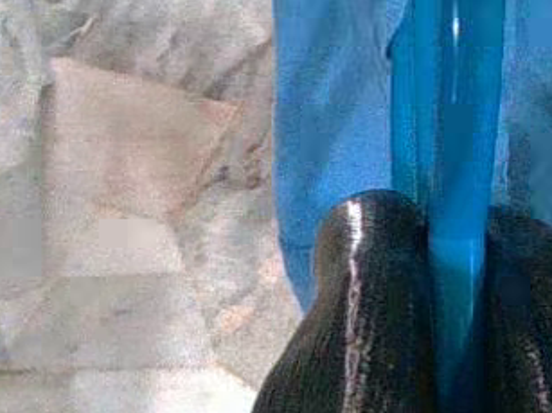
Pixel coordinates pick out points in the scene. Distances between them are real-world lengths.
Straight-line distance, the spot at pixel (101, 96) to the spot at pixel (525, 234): one hundred eight centimetres.
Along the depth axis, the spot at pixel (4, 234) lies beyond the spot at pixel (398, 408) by ninety-six centimetres.
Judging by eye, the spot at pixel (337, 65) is seventeen centimetres from the camera.
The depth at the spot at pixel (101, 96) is one hundred eleven centimetres.
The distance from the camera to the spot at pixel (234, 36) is one hundred fourteen centimetres.
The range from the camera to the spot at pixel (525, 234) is eight centimetres.
